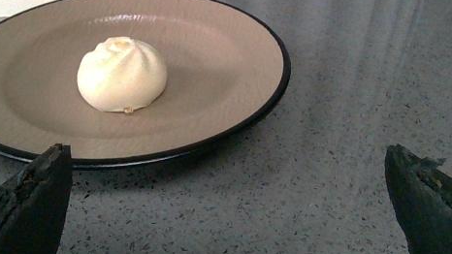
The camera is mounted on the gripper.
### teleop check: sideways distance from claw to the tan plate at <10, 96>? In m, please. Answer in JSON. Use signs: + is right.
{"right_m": -0.125}

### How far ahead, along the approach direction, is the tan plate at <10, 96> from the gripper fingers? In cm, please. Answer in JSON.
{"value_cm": 13.3}

